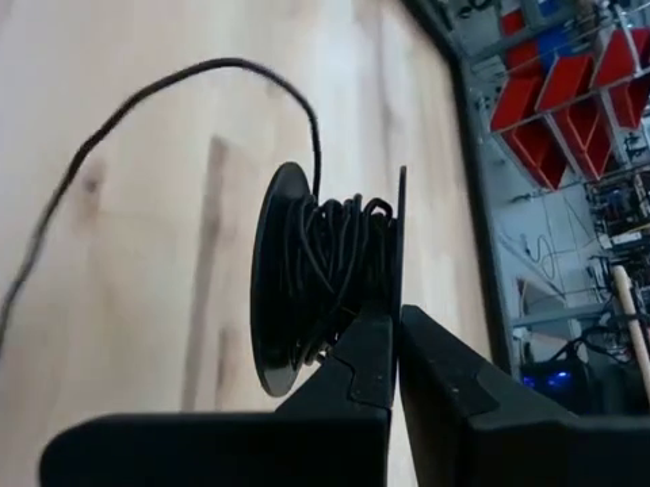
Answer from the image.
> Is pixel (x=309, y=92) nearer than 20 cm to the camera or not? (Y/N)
N.
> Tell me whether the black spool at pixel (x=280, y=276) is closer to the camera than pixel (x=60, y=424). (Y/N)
Y.
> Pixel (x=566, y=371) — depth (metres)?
Pixel (x=566, y=371) is at a depth of 2.230 m.
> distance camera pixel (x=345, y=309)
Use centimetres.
From the viewpoint of this photo, pixel (x=345, y=309) is 11.6 cm away.
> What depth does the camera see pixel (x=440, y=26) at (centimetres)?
Seen from the camera, pixel (x=440, y=26) lies at a depth of 56.0 cm.
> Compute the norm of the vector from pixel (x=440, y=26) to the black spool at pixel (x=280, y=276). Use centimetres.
The direct distance between pixel (x=440, y=26) and the black spool at pixel (x=280, y=276) works out to 54.9 cm.
